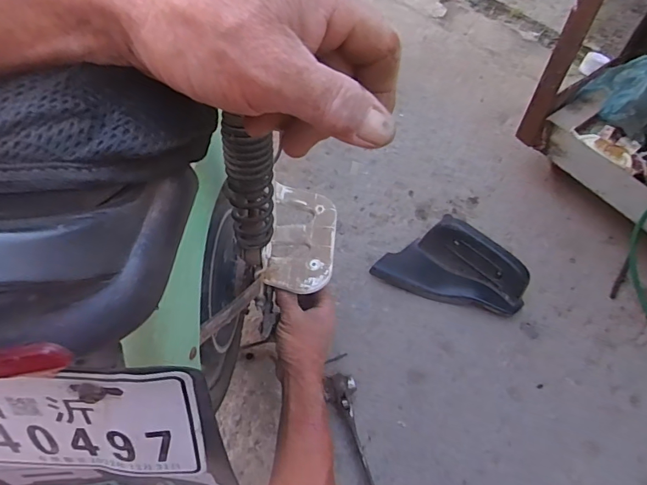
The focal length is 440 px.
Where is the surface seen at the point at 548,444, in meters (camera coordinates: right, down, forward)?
(0.349, 0.314, 0.682)

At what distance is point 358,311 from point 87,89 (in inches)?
25.67

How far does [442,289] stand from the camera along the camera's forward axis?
773mm

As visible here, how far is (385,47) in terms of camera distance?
0.203 metres

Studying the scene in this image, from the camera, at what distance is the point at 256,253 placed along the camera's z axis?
1.570 feet

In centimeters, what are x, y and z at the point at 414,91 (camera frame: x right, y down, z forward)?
(22.5, -37.5, 108.9)

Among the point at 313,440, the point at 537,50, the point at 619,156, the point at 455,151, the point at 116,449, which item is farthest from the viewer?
the point at 537,50

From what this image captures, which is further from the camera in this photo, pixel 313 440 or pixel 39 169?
pixel 313 440

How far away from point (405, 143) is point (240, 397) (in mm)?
644

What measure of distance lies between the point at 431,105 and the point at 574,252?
46.6 cm

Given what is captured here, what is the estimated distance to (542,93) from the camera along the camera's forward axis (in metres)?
0.781

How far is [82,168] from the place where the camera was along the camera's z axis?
16.8cm

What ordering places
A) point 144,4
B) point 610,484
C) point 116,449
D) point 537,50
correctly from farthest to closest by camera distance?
1. point 537,50
2. point 610,484
3. point 116,449
4. point 144,4

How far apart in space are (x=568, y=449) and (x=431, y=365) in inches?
9.29

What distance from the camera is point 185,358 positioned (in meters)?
0.394

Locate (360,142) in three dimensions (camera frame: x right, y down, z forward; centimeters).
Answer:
(1.7, -4.6, 20.1)

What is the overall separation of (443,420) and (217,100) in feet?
2.148

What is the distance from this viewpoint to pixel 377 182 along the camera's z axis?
0.933m

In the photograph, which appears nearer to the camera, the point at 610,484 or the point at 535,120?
the point at 610,484

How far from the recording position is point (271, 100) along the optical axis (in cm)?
17.7

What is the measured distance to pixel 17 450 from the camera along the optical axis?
0.262 meters

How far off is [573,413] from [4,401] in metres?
0.757

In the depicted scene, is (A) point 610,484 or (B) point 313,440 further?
(A) point 610,484
